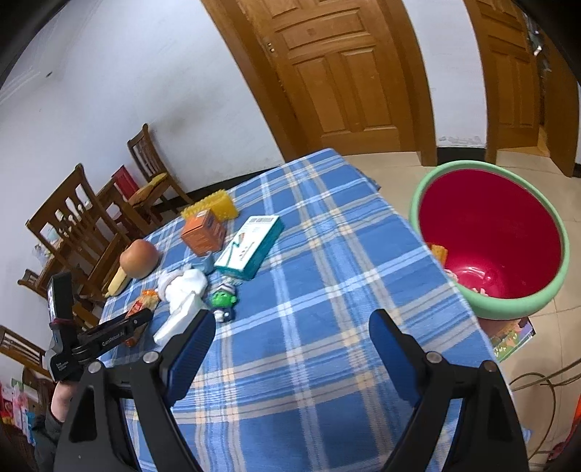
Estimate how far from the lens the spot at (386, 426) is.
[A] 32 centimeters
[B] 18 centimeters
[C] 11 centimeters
C
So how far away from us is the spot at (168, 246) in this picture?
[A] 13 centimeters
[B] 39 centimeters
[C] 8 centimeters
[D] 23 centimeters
B
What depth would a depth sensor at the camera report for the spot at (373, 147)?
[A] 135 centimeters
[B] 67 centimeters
A
